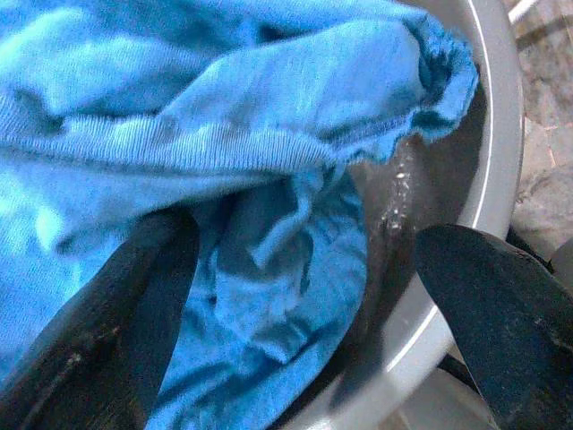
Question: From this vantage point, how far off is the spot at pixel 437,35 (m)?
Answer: about 0.105 meters

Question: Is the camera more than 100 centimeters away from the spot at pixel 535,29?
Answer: nope

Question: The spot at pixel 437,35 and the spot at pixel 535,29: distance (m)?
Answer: about 0.755 meters

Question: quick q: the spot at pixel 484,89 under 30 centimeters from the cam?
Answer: yep

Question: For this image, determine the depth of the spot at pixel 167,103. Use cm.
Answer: about 8.9 centimeters

